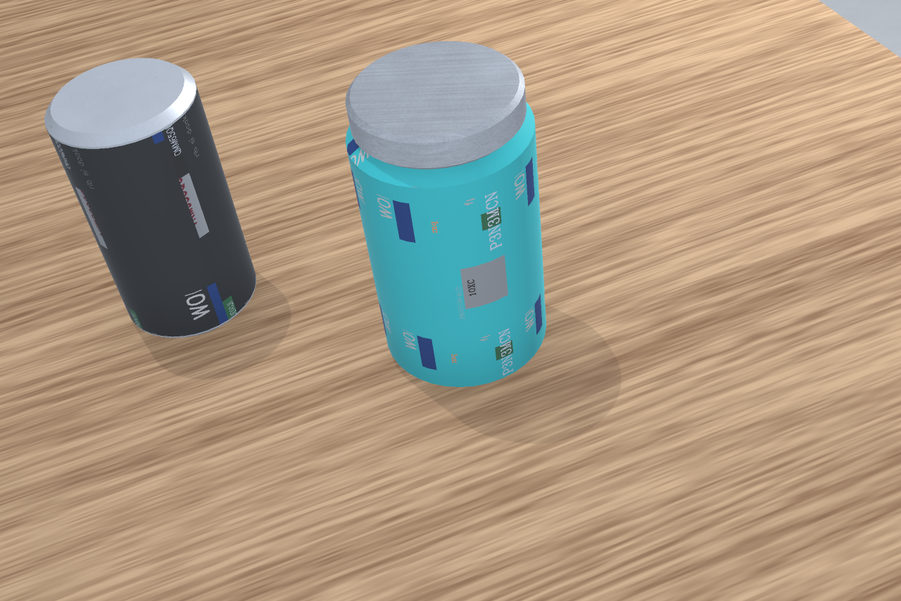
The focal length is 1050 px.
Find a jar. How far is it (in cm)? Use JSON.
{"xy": [450, 209], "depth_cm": 39.7}
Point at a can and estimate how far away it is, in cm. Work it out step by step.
Position in the image: (154, 194)
Edge pixels: (102, 64), (219, 327)
Size in pixels = sqrt((219 - 102)^2 + (327 - 64)^2) = 288 px
True size ≈ 13.3 cm
Distance from the camera = focal length * true size / size in pixels = 1050 * 13.3 / 288 = 48.5 cm
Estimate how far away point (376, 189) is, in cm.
40.2
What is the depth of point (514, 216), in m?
0.41
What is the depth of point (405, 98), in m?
0.40
